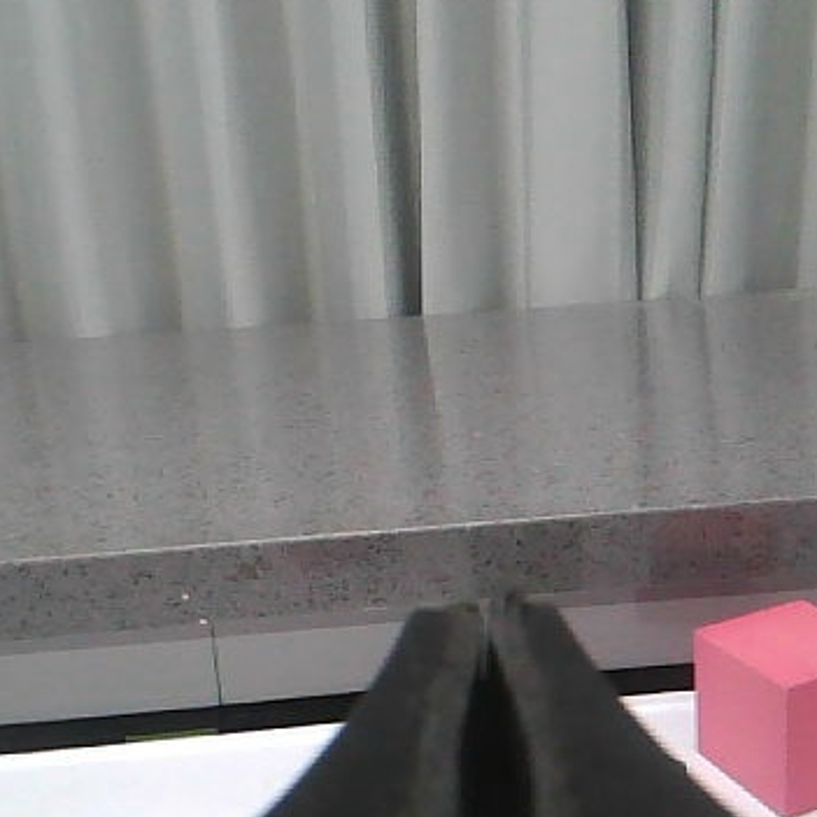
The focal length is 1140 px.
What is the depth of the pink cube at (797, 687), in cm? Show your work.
True span ≈ 9.1 cm
Opposite edges: (797, 601), (797, 813)
Apparent span = 813 − 601 = 212 px
Depth = focal length × true span / apparent span = 1140 × 9.1 / 212 = 48.9 cm
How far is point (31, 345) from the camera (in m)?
1.133
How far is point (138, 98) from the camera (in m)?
1.123
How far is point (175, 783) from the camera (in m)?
0.511
